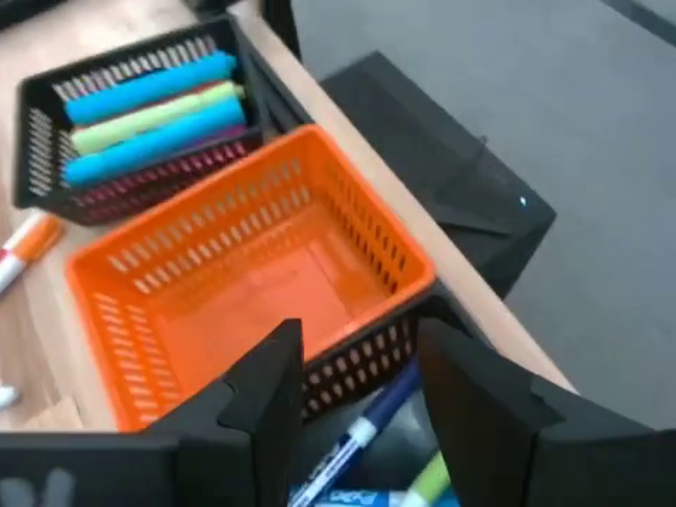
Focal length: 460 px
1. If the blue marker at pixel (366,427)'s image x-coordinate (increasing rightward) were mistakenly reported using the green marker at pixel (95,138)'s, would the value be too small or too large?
Too small.
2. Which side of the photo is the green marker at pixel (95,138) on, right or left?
Left.
